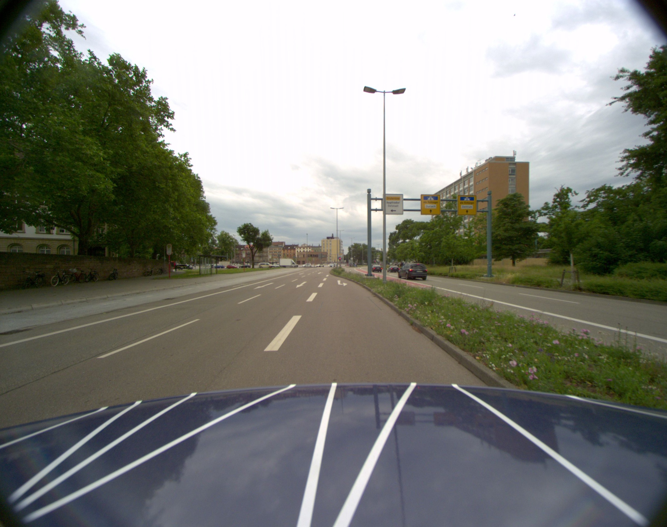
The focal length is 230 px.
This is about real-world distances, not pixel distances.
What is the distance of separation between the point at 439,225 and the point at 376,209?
118 ft

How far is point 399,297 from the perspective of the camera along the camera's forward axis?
346 inches

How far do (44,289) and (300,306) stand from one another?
708 inches

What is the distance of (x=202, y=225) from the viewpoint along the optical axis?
2658 centimetres

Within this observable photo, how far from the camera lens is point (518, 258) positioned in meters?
31.9

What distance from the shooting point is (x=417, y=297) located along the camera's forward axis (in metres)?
9.34

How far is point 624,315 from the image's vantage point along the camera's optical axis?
747 cm

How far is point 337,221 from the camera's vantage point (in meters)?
45.7

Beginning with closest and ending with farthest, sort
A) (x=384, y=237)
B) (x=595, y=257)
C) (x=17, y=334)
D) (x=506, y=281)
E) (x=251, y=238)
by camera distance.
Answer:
(x=17, y=334) < (x=384, y=237) < (x=506, y=281) < (x=595, y=257) < (x=251, y=238)

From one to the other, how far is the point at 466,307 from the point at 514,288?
11.5 metres

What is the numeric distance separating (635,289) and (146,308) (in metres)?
21.3

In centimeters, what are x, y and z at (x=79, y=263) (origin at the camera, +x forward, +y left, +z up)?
(1852, 2015, 20)

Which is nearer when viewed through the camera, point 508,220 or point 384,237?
point 384,237

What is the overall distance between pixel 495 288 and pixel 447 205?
38.9 metres

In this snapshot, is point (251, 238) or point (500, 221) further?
point (251, 238)

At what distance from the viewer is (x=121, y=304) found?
1128 cm

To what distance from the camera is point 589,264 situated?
64.3 ft

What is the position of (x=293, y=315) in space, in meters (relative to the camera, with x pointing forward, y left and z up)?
(7.80, 1.37, -1.65)

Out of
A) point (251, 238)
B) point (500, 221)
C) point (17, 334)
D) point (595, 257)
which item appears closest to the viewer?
point (17, 334)

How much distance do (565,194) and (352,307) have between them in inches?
1554

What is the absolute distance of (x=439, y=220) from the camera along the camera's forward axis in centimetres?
4885

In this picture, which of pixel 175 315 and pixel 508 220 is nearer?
pixel 175 315

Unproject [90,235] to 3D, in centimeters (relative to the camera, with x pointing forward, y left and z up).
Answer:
(2160, 2254, 284)
